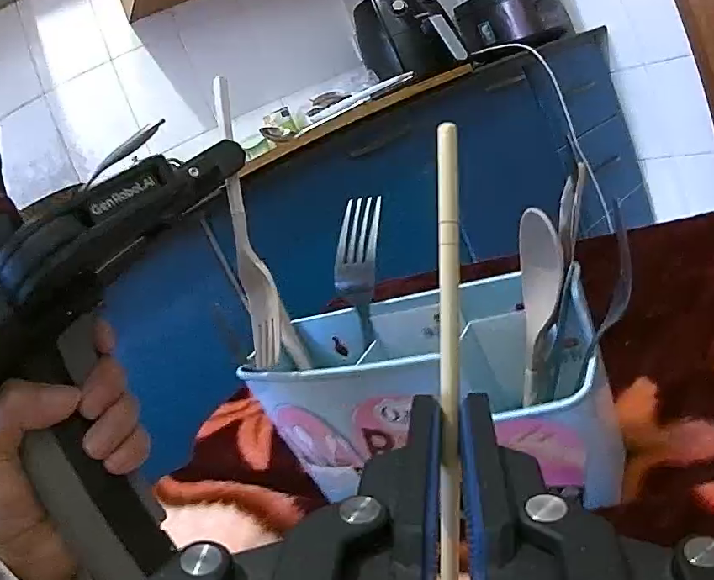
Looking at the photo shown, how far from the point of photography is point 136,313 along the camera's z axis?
77.3cm

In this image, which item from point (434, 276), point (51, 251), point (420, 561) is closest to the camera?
point (420, 561)

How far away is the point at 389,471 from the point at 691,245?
39.6 cm

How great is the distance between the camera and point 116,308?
0.757 metres

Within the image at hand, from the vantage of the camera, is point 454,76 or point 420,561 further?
point 454,76

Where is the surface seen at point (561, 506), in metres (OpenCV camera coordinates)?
(0.033, 0.037, 0.076)

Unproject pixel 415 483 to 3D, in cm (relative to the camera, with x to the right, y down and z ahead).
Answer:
(0.9, 3.4, 8.7)

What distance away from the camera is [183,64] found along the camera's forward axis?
123.3 cm

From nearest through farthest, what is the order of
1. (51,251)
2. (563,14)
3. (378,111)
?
(51,251) < (378,111) < (563,14)

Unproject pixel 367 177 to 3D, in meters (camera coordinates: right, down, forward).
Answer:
(0.016, -0.208, 0.949)

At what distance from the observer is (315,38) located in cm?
139.7

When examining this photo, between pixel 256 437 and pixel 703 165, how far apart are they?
1.447 m

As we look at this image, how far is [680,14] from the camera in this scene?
3.273ft

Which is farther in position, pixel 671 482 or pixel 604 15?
pixel 604 15

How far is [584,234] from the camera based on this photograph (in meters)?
1.285

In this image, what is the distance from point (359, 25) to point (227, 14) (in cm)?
37.8

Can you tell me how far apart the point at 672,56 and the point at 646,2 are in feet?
0.576

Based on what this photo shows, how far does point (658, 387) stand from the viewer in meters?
0.257

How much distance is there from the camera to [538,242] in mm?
216

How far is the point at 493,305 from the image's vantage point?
254mm

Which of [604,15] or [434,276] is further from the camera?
[604,15]

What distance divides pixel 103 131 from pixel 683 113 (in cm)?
158.5

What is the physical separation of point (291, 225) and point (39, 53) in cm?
88.6
